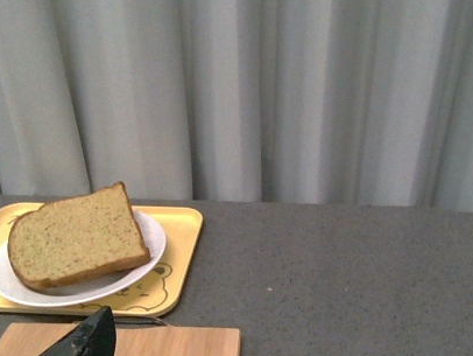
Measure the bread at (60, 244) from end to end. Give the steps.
Real size ≈ 14.3 cm
Edge pixels: (10, 259), (135, 222)
Size in the image = √((135 - 10)² + (259 - 222)²) = 130 px
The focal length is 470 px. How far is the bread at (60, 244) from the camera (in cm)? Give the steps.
Depth = focal length · real size / size in the image = 470 · 14.3 / 130 = 51.7 cm
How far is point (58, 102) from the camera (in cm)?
65.0
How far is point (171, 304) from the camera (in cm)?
51.4
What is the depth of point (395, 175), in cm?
71.1
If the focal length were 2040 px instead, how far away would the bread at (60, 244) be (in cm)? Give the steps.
Depth = focal length · real size / size in the image = 2040 · 14.3 / 130 = 224.4 cm
